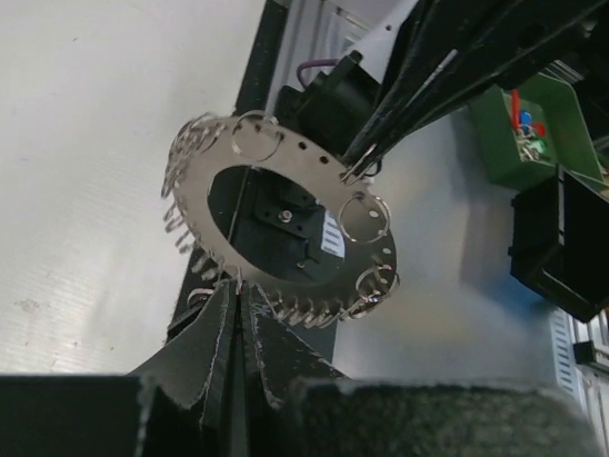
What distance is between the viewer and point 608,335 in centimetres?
74.8

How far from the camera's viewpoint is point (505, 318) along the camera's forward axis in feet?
2.135

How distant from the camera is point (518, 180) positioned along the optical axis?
2.457 feet

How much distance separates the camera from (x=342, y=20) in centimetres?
73.5

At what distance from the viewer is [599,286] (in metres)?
0.691

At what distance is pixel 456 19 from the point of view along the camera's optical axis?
17.8cm

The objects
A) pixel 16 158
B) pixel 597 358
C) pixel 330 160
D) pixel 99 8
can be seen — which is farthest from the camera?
pixel 597 358

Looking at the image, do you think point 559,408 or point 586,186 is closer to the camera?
point 559,408

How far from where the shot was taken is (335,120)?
1.512 ft

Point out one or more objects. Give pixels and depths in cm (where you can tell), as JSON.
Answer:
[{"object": "black box", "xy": [565, 240]}, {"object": "green bin", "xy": [537, 129], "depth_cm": 87.5}]

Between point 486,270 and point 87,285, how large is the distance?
0.508 m

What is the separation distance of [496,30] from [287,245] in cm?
35.7

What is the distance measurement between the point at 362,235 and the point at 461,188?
0.519 m

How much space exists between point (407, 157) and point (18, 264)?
500 mm

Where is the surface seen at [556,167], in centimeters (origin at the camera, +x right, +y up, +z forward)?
(35.0, 8.6, 72.1)

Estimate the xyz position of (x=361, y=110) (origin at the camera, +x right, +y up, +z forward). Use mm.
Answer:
(50, 107, 450)

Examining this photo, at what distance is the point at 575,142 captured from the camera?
852 millimetres

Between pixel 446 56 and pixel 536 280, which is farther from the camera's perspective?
pixel 536 280
